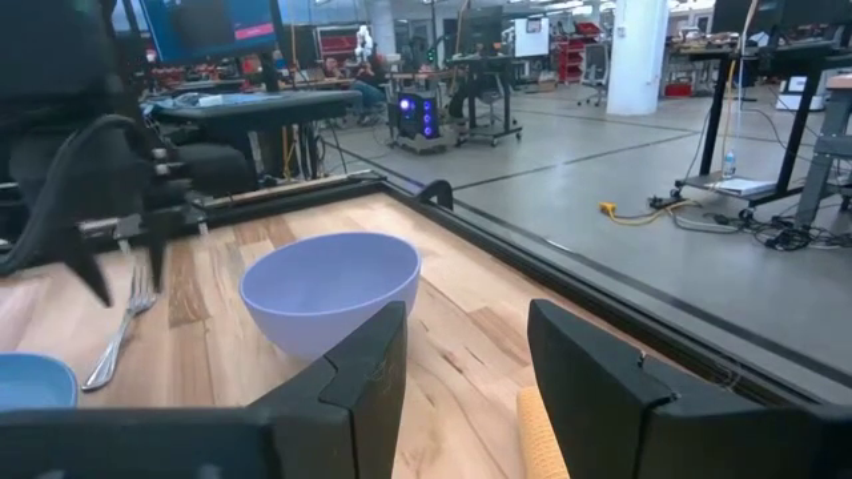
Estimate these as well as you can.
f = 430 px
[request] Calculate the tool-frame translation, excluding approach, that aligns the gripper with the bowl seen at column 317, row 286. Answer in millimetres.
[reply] It's 117 millimetres left and 131 millimetres down in the gripper's frame.
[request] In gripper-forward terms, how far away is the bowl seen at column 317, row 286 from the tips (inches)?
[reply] Estimated 11.1 inches.
